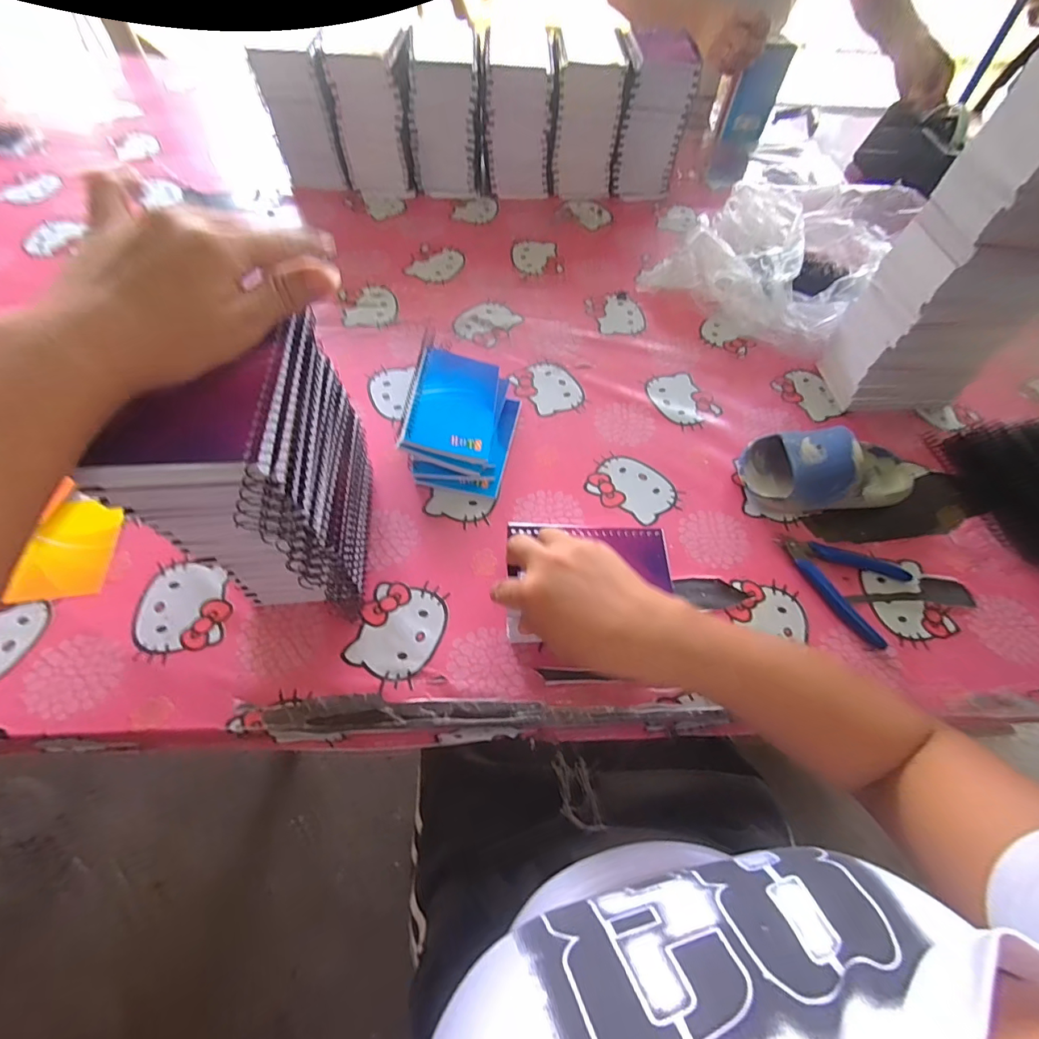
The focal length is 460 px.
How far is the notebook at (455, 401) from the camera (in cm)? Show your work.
Edge pixels: (468, 357), (441, 461)
True size across the line of sight ≈ 10.9 cm
Size in pixels = √((468 - 441)² + (461 - 357)²) = 107 px
Depth = focal length × true size / size in pixels = 460 × 10.9 / 107 = 46.9 cm
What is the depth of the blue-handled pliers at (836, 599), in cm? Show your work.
Edge pixels: (790, 540), (906, 583)
True size across the line of sight ≈ 11.5 cm
Size in pixels = √((906 - 790)² + (583 - 540)²) = 124 px
Depth = focal length × true size / size in pixels = 460 × 11.5 / 124 = 42.7 cm
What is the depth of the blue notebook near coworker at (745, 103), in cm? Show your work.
Edge pixels: (779, 36), (713, 186)
True size across the line of sight ≈ 31.0 cm
Size in pixels = √((779 - 713)² + (186 - 36)²) = 164 px
Depth = focal length × true size / size in pixels = 460 × 31.0 / 164 = 87.0 cm
